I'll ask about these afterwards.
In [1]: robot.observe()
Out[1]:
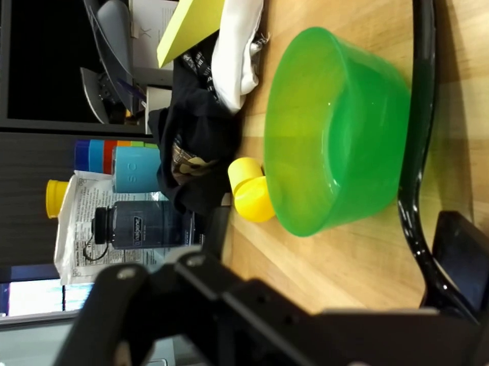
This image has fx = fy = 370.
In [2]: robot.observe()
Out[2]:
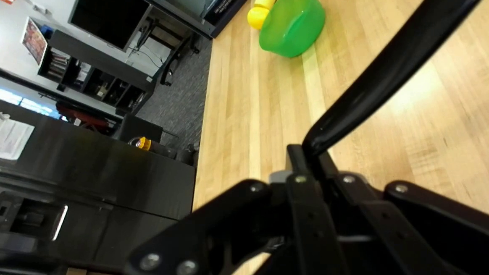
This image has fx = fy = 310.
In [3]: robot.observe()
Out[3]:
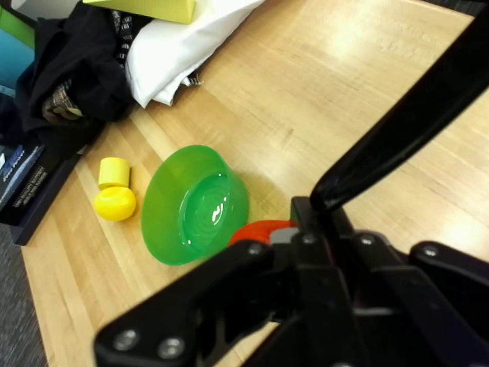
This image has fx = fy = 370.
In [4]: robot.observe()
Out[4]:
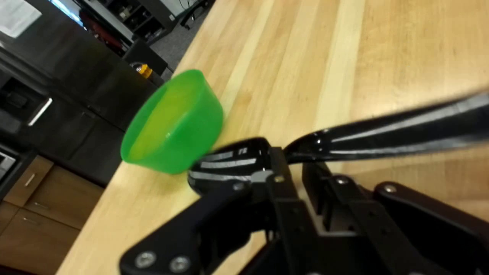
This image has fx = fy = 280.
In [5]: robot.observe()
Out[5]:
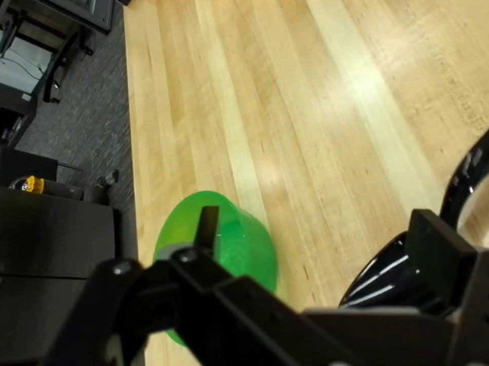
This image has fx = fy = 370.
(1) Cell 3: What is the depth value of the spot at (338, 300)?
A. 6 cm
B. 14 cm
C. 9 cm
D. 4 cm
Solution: C.
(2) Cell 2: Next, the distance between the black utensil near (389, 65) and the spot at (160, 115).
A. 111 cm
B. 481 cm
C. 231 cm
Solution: B.
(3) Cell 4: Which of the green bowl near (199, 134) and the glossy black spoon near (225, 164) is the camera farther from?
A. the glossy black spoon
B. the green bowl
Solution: B.
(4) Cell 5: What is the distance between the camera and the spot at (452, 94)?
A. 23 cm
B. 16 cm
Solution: A.
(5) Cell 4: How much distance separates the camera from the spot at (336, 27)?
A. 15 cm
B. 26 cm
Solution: B.
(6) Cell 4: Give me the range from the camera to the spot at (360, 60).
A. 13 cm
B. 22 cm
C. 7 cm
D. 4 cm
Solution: B.
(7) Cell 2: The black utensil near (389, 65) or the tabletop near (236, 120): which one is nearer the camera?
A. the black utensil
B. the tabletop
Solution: A.
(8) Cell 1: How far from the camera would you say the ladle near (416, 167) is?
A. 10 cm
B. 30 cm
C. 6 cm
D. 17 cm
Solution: D.
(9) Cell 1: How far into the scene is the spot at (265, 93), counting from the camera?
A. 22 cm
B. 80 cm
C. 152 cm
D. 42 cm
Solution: D.
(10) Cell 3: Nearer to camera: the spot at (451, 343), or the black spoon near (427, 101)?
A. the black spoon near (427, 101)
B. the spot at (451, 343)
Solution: B.
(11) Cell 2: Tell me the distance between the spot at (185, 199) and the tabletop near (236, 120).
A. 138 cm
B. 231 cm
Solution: B.
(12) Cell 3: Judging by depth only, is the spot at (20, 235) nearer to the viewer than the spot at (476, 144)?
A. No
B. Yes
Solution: A.
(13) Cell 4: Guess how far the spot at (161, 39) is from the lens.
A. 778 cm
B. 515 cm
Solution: B.
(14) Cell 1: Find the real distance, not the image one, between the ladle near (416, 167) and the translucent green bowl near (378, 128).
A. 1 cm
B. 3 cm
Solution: B.
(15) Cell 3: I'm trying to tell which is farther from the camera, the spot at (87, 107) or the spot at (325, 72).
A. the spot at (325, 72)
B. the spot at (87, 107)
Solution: B.
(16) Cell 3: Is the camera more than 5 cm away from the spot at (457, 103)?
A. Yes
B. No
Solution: A.
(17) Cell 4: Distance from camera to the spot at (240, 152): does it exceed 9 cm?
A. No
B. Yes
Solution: B.
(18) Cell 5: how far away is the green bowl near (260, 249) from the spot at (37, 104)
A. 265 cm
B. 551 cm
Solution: B.
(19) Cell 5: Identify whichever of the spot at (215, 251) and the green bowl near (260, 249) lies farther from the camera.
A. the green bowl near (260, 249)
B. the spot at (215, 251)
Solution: A.
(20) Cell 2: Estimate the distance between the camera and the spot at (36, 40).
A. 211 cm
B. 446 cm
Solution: B.
